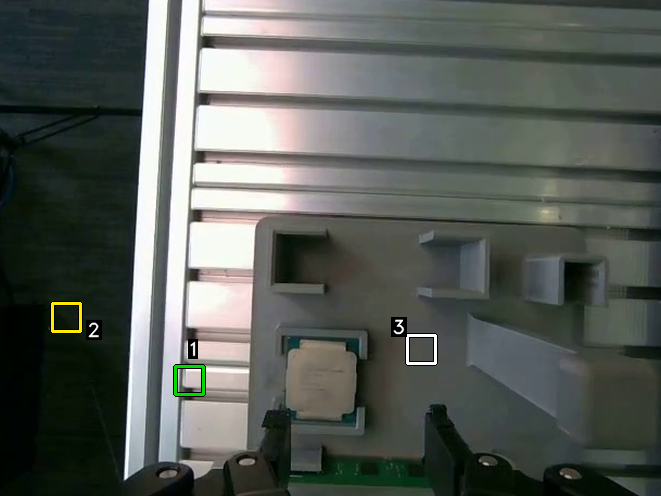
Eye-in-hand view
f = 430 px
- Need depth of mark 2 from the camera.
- 44.7 inches.
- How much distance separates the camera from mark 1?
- 11.3 inches.
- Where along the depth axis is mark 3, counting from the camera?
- 11.0 inches.
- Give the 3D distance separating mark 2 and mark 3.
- 45.3 inches.
